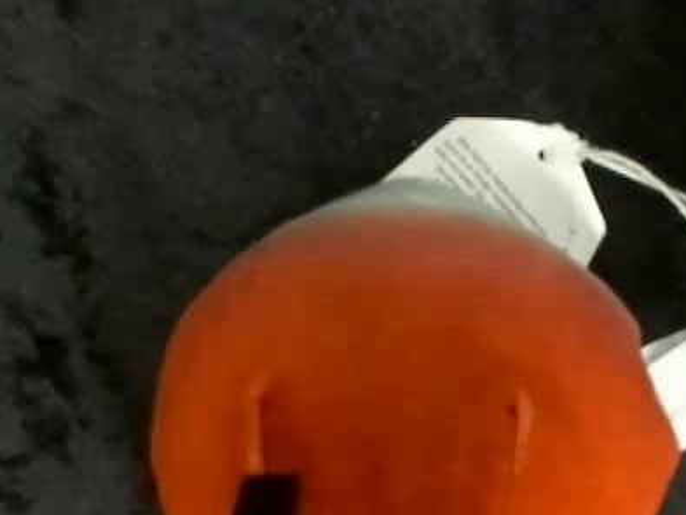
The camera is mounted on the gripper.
1. Of the spot at pixel (68, 240) and the spot at pixel (315, 379), which has the smaller depth?
The spot at pixel (315, 379) is closest.
2. Range to the spot at pixel (283, 435) in cm? No need to be exact.
18 centimeters, roughly.
3. What distance is there between the spot at pixel (501, 54) and the spot at pixel (283, 435) in cm? No need to be exact.
approx 8 centimeters
